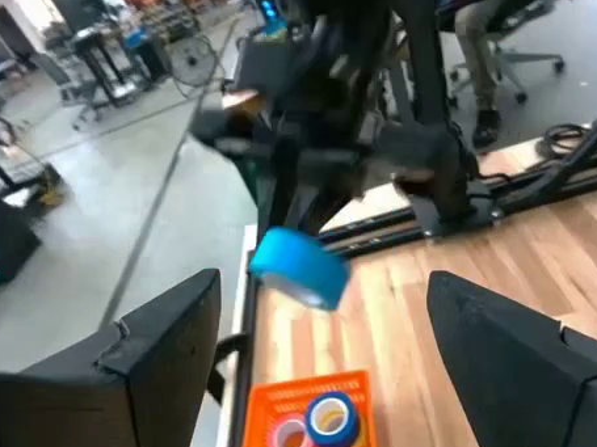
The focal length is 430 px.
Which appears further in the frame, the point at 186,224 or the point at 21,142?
the point at 21,142

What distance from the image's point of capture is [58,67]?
204.73 inches

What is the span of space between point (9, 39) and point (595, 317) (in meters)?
6.154

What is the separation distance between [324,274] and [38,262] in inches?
138.94

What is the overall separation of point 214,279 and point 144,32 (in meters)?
5.714

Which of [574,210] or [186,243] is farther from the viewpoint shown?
[186,243]

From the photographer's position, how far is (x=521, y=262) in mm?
623

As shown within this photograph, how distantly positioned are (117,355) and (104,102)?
259.74 inches

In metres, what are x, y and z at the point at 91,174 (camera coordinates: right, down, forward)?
(-2.127, -0.496, 4.300)

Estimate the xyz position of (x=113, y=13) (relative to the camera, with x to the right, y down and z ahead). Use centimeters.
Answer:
(-219.6, -248.9, 496.2)

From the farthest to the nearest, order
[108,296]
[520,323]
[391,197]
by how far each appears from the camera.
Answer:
[108,296]
[391,197]
[520,323]

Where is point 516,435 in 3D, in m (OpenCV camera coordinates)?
(0.038, 0.037, 0.074)

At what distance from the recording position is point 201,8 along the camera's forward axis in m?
5.141

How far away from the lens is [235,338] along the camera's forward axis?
64.4 cm

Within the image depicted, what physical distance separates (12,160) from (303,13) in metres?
5.293

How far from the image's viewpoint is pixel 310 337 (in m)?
0.649

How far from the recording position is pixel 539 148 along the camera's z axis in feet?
2.559

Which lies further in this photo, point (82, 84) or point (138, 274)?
point (82, 84)

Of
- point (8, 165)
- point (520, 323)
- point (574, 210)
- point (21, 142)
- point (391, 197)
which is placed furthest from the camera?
point (21, 142)

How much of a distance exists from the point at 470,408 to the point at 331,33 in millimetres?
260

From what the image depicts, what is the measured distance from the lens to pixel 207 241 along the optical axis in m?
2.569

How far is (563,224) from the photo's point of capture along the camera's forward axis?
2.130 feet

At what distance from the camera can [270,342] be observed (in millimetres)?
669
